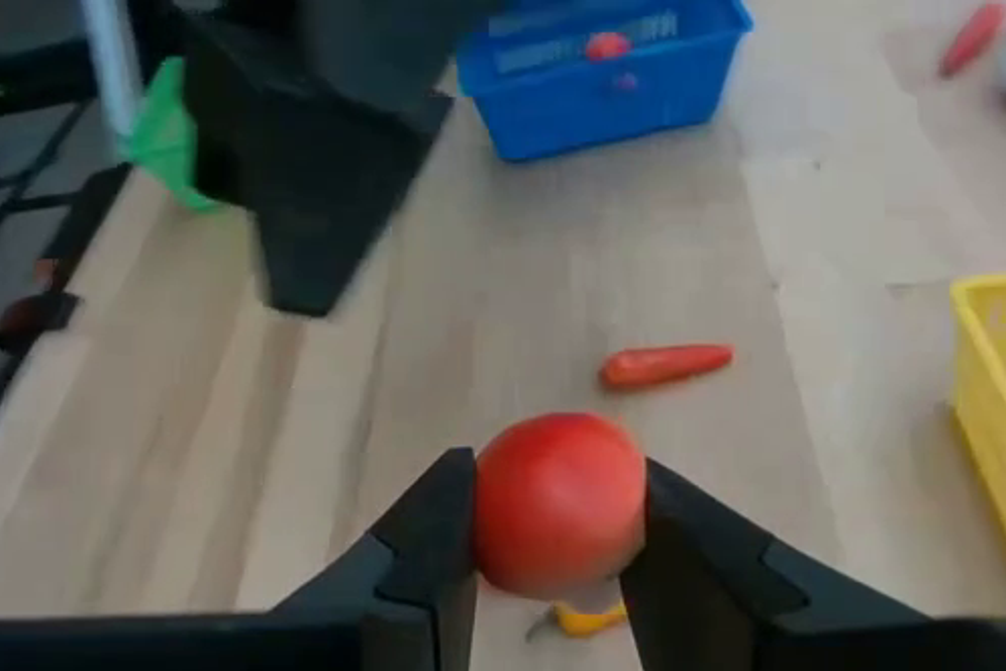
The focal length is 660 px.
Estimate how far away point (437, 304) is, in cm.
34.0
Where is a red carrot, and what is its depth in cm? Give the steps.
Location: (639, 366)
Edge pixels: (600, 372), (730, 358)
Apparent span = √((730 − 600)² + (372 − 358)²) = 131 px
Actual span ≈ 5.5 cm
Distance = focal length × actual span / apparent span = 660 × 5.5 / 131 = 27.7 cm
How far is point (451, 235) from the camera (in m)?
0.368
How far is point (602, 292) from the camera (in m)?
0.320
